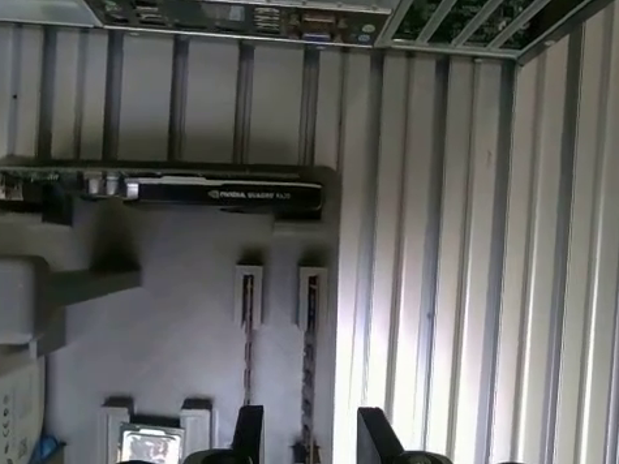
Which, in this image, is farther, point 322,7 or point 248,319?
point 248,319

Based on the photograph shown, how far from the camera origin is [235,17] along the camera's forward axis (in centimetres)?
27.2

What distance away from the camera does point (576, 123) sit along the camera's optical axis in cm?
32.8

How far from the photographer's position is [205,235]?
0.982ft

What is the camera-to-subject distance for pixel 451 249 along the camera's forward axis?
31.8 centimetres

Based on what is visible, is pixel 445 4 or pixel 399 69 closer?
pixel 445 4

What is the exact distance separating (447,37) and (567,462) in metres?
0.27

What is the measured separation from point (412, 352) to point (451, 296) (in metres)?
0.04

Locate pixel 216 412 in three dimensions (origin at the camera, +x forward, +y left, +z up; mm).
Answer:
(297, 55, -107)

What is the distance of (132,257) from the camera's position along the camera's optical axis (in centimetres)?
29.5

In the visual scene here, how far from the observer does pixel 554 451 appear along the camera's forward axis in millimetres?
322

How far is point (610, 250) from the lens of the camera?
12.92 inches

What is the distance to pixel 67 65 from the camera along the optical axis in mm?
302

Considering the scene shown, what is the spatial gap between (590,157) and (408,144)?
0.11 meters

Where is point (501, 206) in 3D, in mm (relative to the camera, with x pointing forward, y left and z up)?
(322, -116, 15)

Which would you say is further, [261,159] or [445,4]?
[261,159]

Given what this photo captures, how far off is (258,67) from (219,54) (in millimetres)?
24

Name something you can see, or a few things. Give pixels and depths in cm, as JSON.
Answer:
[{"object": "dark upright graphics card", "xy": [158, 189], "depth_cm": 22.6}, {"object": "flat grey plastic holder tray", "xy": [171, 323], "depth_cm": 29.6}, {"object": "ram", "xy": [309, 335], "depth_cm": 30.3}]
